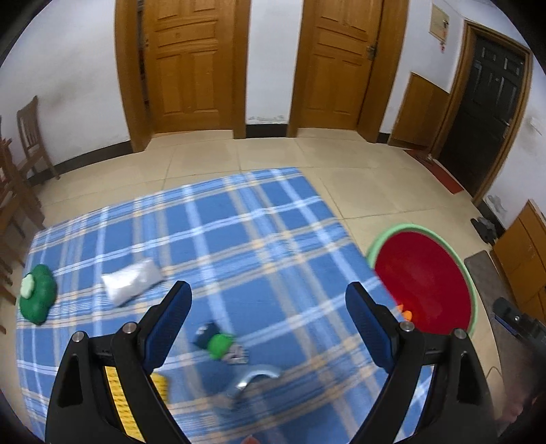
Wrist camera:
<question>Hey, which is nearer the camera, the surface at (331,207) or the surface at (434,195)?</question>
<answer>The surface at (331,207).</answer>
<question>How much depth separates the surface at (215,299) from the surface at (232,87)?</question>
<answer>Approximately 1.20 m.</answer>
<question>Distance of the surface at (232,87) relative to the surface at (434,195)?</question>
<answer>Approximately 1.92 m.</answer>
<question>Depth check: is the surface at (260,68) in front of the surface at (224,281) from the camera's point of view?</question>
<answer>Nope.</answer>
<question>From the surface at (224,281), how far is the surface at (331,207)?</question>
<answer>Approximately 1.02 m.</answer>
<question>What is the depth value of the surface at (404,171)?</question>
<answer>Approximately 1.55 m.</answer>
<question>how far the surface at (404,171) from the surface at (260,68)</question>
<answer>Approximately 1.47 m.</answer>
